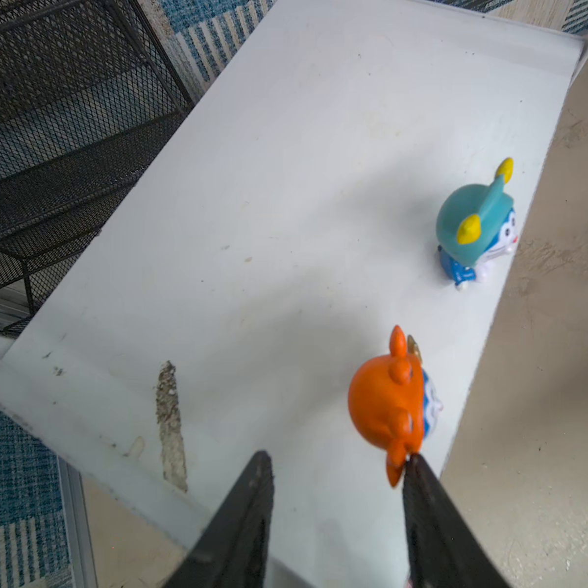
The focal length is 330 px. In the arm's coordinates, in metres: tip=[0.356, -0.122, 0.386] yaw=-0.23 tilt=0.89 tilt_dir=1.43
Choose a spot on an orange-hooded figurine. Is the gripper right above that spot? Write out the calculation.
Orange-hooded figurine: at (395, 407)
Going straight down, the gripper lands at: (349, 466)
Error right in the image ≈ 0.017 m
Error up in the image ≈ 0.016 m
Image right, in the arm's axes = (cos(yaw), sin(yaw)) = (cos(-0.23), sin(-0.23)) = (0.974, -0.228)
Image up, in the arm's axes = (-sin(yaw), cos(yaw)) = (0.228, 0.974)
Move = error right · image right + error up · image up = 0.017 · (0.974, -0.228) + 0.016 · (0.228, 0.974) = (0.020, 0.012) m
New position = tip + move = (0.356, -0.122) + (0.020, 0.012) = (0.376, -0.110) m
Distance to move = √(0.020² + 0.012²) = 0.023 m
Lined up (within 0.02 m)? 0.023 ≥ 0.02, so no
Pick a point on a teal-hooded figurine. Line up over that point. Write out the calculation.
Teal-hooded figurine: at (477, 231)
Going straight down, the gripper lands at: (349, 466)
Error right in the image ≈ 0.047 m
Error up in the image ≈ 0.067 m
Image right, in the arm's axes = (cos(yaw), sin(yaw)) = (cos(-0.23), sin(-0.23)) = (0.974, -0.228)
Image up, in the arm's axes = (-sin(yaw), cos(yaw)) = (0.228, 0.974)
Move = error right · image right + error up · image up = 0.047 · (0.974, -0.228) + 0.067 · (0.228, 0.974) = (0.061, 0.055) m
New position = tip + move = (0.356, -0.122) + (0.061, 0.055) = (0.417, -0.067) m
Distance to move = √(0.061² + 0.055²) = 0.082 m
Lined up already (within 0.02 m)? 0.082 ≥ 0.02, so no
